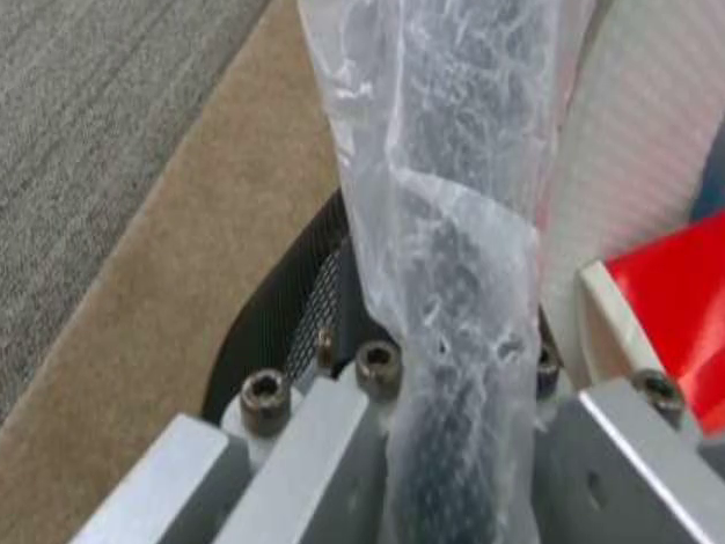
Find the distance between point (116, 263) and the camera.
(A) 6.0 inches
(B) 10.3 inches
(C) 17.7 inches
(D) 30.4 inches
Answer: (C) 17.7 inches
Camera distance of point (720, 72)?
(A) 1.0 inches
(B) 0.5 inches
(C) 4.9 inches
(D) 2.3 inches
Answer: (C) 4.9 inches
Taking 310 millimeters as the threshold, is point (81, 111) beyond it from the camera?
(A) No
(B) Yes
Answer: (B) Yes
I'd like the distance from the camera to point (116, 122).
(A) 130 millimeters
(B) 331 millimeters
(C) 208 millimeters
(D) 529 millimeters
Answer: (D) 529 millimeters
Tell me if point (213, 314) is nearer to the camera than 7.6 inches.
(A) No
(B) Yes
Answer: (A) No
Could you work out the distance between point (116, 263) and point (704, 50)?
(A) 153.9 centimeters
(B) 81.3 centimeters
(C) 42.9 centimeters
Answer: (C) 42.9 centimeters
